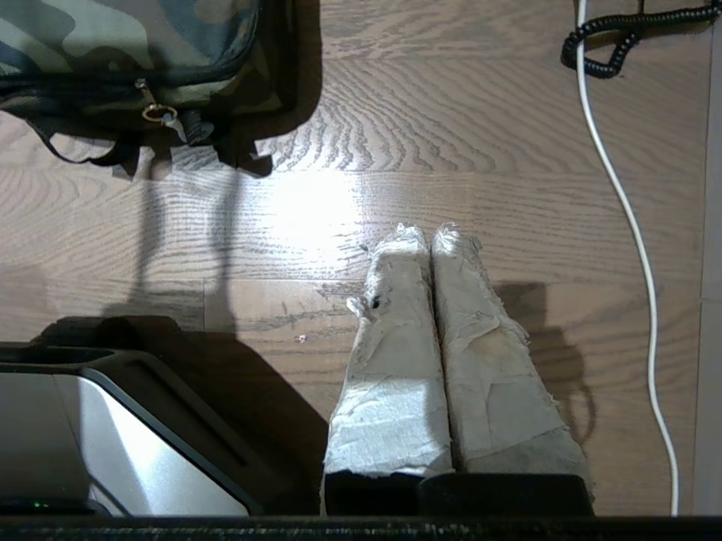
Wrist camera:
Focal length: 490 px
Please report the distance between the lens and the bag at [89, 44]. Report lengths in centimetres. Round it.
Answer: Estimated at 44 centimetres.
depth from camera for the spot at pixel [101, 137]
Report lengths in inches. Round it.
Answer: Depth: 22 inches.
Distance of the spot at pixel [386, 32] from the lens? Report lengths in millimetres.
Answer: 587 millimetres or so.
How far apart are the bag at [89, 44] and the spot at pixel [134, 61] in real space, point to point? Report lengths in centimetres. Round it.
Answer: Somewhere around 4 centimetres.
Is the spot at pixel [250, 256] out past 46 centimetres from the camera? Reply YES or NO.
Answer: YES.
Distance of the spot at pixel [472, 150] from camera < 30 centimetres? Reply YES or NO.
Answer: NO.
